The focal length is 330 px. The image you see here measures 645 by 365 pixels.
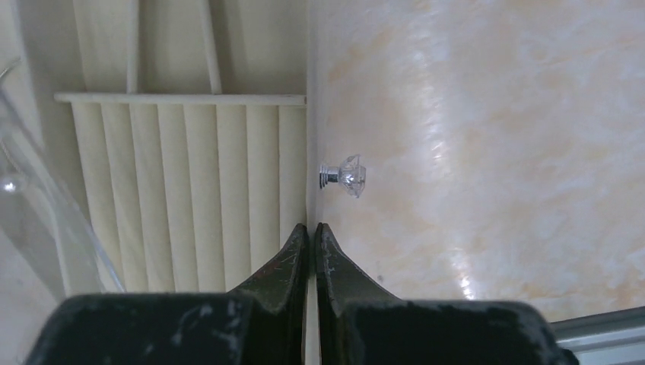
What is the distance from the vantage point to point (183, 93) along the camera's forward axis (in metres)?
0.191

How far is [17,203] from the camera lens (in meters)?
0.219

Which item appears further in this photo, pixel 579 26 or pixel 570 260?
pixel 570 260

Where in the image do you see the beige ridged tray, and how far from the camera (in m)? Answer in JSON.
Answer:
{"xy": [182, 190], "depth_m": 0.191}

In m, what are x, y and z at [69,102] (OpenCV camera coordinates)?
(-0.150, -0.049, 0.192)

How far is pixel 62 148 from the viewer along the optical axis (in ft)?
0.633

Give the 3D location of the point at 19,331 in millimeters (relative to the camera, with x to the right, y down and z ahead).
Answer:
(-227, 110, 244)

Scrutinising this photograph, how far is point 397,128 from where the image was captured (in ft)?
0.714

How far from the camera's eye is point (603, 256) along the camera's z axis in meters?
0.248

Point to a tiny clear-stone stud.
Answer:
[346,176]

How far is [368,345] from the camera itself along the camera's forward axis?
0.100 ft

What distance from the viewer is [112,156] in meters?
0.193

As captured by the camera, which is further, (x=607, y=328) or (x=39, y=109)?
(x=607, y=328)

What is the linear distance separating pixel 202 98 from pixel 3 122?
14.2 centimetres

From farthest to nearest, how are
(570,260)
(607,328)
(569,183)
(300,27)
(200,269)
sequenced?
(607,328) → (570,260) → (569,183) → (200,269) → (300,27)

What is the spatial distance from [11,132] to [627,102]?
0.392 m

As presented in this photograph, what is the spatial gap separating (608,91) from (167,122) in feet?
0.872

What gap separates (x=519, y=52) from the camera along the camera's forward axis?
19.5cm

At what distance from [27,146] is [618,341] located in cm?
47.6
